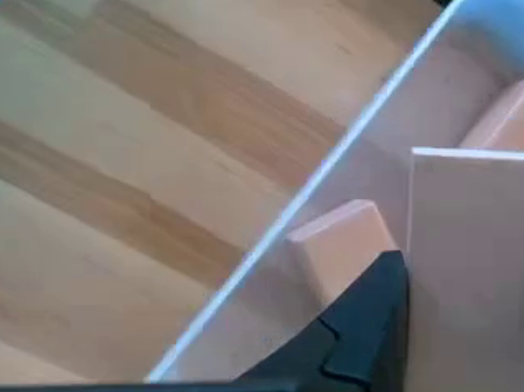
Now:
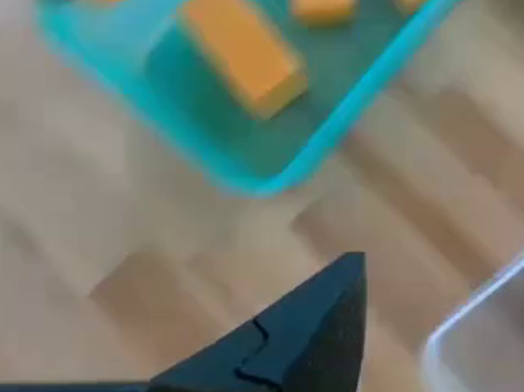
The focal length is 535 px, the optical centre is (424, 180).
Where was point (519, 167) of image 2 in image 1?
[248, 101]
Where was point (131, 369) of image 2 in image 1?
out of view
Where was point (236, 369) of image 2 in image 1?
on the gripper
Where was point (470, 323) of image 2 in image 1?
[221, 330]
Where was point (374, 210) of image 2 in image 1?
[28, 207]
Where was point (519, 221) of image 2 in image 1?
[263, 177]
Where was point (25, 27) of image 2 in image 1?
out of view
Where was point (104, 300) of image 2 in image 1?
out of view
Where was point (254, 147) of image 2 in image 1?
out of view
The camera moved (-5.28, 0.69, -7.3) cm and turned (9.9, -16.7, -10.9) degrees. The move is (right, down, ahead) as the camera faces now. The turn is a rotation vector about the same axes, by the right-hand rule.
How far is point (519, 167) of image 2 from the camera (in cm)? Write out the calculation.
Match in image 1: (248, 101)
Lens distortion: small
Corrected for the turn = (248, 101) rotated by (-9.9, 16.7, 10.9) degrees = (419, 180)
Shift in x = 419 - 519 = -100 px
Pixels from centre = 419 - 424 = -5 px
Depth = (focal length * move right - pixels from centre * move ahead) / shift = (535 * (-5.28) - (-5) * (-7.3)) / (-100) = (-2824.8 - 36.5) / (-100) = -2861.3 / (-100) = 28.6 cm
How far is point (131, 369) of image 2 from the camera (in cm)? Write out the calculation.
Match in image 1: out of view, so can't triangulate
Depth ~ 25.5 cm
